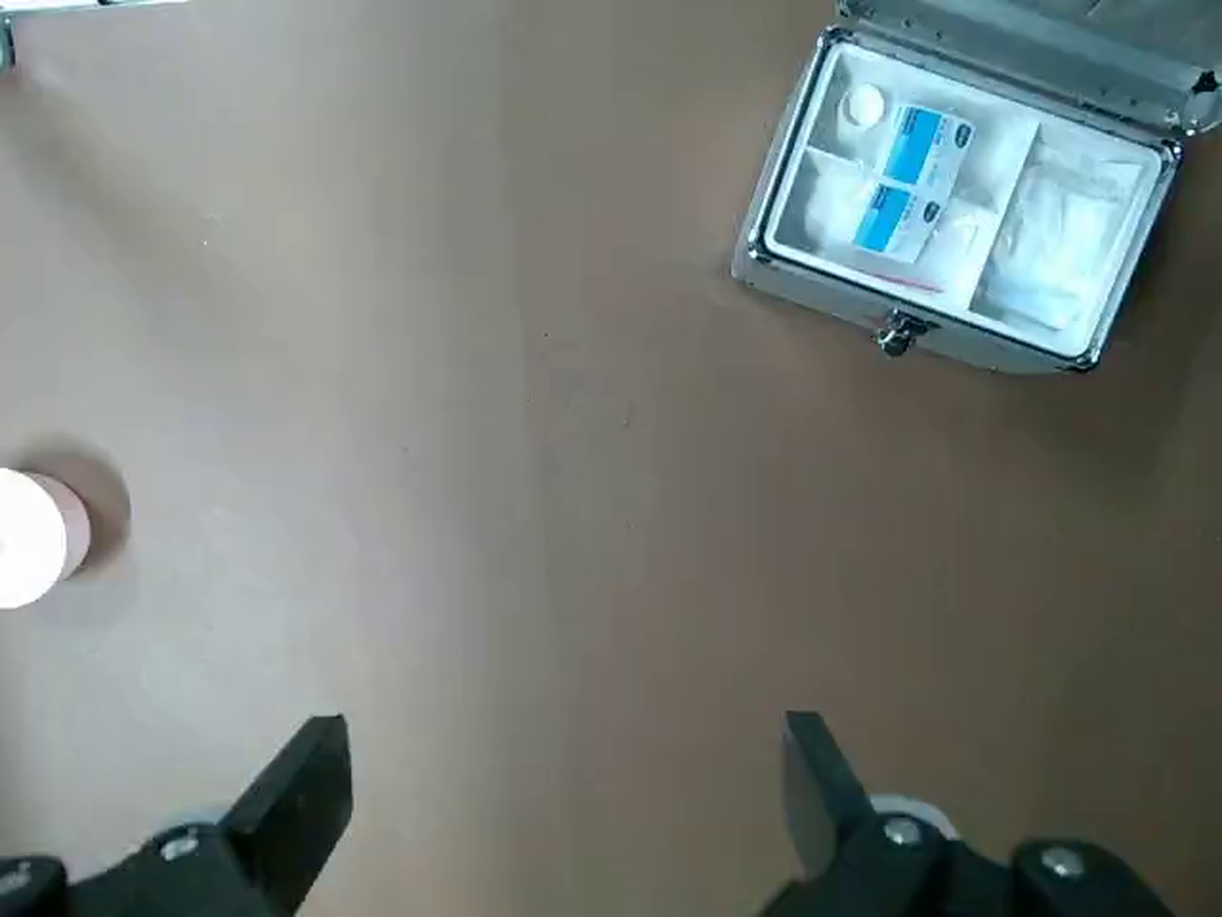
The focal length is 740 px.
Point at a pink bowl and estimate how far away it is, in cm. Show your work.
Pixel: (33, 539)
Endpoints: (45, 476), (45, 593)
Size in the image = 593 - 476 = 117 px
Real size ≈ 9.9 cm
Distance = focal length * real size / size in the image = 740 * 9.9 / 117 = 62.6 cm
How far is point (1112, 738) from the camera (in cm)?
63.1
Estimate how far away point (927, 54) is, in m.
0.49
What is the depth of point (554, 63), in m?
0.59
